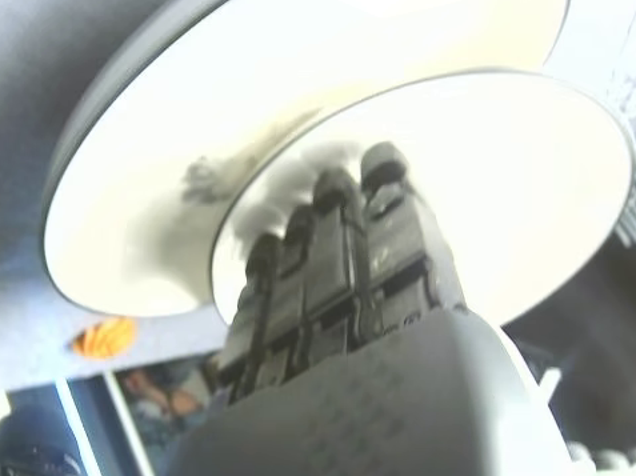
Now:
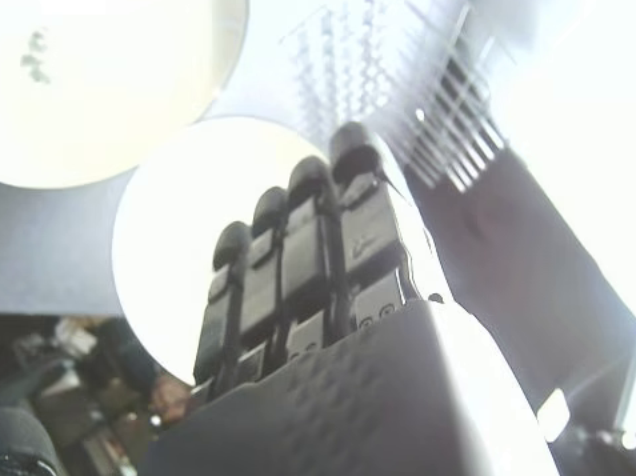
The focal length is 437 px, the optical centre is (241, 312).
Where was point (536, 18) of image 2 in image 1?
out of view
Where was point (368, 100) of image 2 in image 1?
out of view
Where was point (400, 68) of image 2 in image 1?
out of view
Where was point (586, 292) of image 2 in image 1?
out of view
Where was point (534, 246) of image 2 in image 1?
out of view
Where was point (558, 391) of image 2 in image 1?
out of view
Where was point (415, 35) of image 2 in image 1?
out of view
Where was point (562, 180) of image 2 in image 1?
out of view
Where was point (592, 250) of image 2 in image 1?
out of view
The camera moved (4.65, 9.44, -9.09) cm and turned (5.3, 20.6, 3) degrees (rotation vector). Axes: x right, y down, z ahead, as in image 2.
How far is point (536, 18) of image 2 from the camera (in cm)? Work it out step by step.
Match in image 1: out of view, so can't triangulate
Depth by eye ≈ 41.5 cm
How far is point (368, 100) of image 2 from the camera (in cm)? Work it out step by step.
Match in image 1: out of view, so can't triangulate
Depth by eye ≈ 52.1 cm
